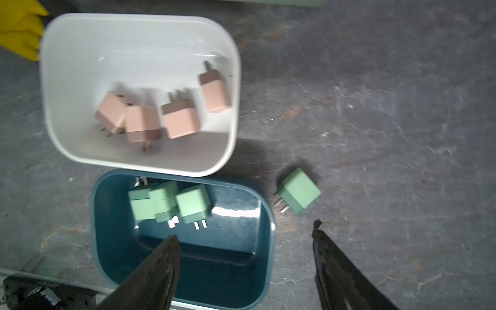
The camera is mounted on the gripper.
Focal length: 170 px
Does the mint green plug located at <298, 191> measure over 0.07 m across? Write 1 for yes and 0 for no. 0
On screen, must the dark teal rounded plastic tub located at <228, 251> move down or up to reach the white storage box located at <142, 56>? Up
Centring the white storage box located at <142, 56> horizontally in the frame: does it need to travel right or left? Right
